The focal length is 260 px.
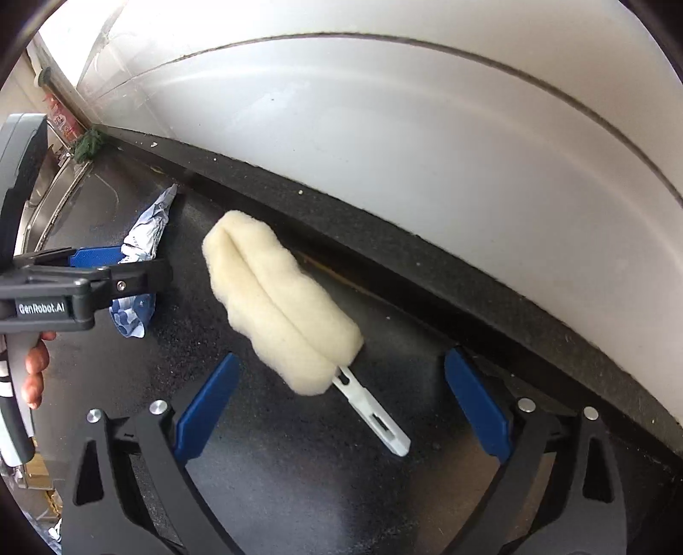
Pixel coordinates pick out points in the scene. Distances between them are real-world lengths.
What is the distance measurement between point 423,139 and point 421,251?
0.154 feet

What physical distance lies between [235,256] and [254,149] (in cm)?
5.8

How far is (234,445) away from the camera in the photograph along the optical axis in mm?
117

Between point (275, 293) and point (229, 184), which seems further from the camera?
point (229, 184)

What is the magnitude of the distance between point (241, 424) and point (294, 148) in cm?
14.2

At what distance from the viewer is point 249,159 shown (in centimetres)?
12.7

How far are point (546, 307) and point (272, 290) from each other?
0.110 metres

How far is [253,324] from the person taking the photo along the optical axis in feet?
0.311

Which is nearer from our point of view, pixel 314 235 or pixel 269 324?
pixel 269 324

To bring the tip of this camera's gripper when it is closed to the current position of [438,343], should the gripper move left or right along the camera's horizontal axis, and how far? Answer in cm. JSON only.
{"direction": "right", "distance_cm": 4.7}

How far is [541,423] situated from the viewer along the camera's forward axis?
5.2cm

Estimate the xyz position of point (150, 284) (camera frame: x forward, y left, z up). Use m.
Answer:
(0.109, 0.100, -0.002)

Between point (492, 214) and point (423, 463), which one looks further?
point (423, 463)

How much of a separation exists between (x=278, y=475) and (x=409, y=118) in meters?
0.166

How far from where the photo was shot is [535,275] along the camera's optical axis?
7.5 cm

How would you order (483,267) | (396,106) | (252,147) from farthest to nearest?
(252,147) > (483,267) > (396,106)

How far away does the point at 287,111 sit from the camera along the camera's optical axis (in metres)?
0.082

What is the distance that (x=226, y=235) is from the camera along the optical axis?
0.343ft

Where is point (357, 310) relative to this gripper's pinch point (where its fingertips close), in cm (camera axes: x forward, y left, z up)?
(0.6, -0.7, 2.1)

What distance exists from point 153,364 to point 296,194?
0.491ft

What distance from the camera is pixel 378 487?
0.332 ft

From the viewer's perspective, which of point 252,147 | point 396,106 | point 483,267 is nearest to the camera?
point 396,106

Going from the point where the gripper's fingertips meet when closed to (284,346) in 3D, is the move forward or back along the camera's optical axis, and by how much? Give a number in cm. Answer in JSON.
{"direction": "back", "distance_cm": 3.6}

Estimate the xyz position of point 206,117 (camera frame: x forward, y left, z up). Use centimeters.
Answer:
(11.2, 7.7, 9.1)

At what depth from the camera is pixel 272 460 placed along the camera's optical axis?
0.112m

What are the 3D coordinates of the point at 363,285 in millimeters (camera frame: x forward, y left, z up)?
(131, -10, -3)

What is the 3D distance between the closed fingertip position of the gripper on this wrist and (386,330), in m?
0.024
